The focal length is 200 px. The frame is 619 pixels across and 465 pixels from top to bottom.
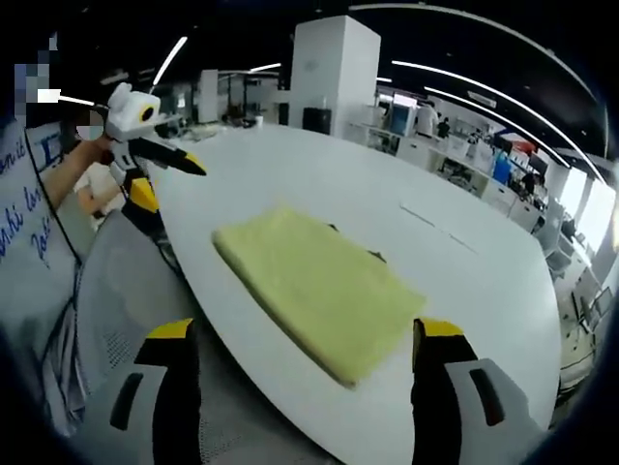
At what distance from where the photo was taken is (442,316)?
0.910 ft

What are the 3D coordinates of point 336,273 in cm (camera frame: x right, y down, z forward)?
(5.1, 6.8, 34.5)

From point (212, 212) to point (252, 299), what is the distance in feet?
0.911

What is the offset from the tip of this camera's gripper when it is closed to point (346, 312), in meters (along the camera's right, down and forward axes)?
(0.048, 0.060, 0.155)

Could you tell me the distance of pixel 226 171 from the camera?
68.2cm

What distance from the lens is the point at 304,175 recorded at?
0.688 metres

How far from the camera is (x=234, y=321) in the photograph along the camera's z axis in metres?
0.258

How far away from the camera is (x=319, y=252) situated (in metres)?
0.385

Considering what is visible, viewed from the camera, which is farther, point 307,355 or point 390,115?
point 390,115

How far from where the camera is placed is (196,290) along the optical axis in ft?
0.948

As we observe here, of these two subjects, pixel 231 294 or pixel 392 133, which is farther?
pixel 392 133

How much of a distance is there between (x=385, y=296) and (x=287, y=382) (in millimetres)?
200

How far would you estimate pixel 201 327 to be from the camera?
246mm

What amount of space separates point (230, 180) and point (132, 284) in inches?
17.61

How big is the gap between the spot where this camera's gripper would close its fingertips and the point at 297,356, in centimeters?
14.3

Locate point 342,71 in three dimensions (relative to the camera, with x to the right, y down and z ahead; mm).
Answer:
(511, -2262, 2155)

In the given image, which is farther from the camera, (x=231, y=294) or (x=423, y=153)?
(x=423, y=153)

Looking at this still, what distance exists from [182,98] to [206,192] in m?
6.273

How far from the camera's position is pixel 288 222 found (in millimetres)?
447

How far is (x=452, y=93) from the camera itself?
3.644m

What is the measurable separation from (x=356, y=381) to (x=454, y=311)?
22.7cm

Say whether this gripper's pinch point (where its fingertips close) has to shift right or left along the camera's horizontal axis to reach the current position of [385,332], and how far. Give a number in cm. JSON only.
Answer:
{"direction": "right", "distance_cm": 10.1}

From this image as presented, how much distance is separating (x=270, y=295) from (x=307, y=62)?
3.452 metres

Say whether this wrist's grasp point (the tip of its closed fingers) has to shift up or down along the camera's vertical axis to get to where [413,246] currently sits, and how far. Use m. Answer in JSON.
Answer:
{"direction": "up", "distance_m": 0.027}

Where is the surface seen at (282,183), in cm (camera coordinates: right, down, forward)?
(-7.2, -15.8, 62.6)

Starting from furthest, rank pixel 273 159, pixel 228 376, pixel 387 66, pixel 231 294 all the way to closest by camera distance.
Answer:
pixel 387 66 > pixel 273 159 > pixel 231 294 > pixel 228 376

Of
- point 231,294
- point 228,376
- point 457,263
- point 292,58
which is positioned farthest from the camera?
point 292,58
